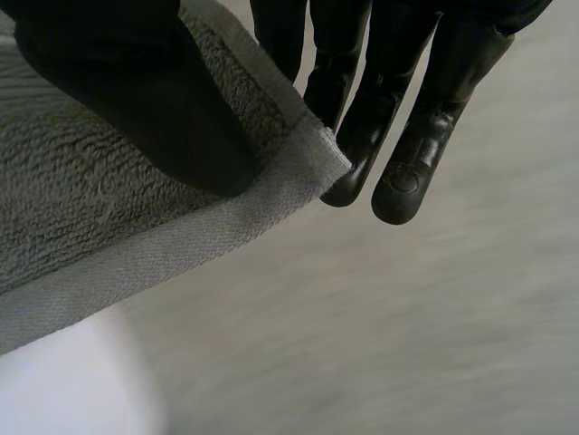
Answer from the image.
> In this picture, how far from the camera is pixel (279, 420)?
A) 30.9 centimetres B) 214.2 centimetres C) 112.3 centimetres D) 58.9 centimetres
D) 58.9 centimetres
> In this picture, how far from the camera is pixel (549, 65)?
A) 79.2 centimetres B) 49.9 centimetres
B) 49.9 centimetres
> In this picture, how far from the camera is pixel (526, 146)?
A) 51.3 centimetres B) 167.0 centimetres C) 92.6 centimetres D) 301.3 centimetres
A) 51.3 centimetres
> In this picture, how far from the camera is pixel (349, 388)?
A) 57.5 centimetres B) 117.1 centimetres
A) 57.5 centimetres
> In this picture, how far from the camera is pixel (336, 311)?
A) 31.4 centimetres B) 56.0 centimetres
B) 56.0 centimetres
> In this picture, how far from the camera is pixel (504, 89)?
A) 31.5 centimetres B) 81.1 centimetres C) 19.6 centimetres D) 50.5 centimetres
D) 50.5 centimetres
